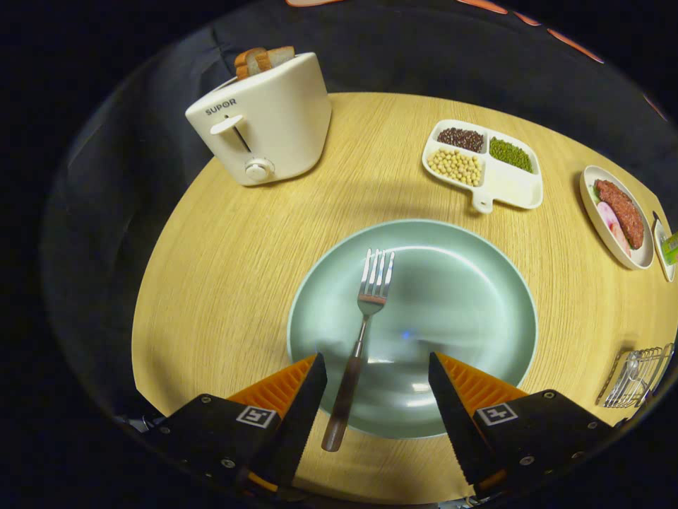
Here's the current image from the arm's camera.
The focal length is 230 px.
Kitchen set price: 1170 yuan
Range to the spot at (333, 212), in cm?
24.7

Ranking the fork at (361, 340) and the spot at (356, 288) by distance from the camera, which comes out farther?
spot at (356, 288)

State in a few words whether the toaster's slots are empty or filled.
Filled with bread

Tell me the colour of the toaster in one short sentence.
The toaster is white.

What is the depth value of the spot at (339, 236), in cm?
23.3

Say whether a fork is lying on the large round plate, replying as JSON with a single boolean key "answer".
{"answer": true}

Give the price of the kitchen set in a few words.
1170 yuan

As seen in the photo, which lies farther from the camera: the plate at (477, 297) or the spot at (300, 241)?
spot at (300, 241)

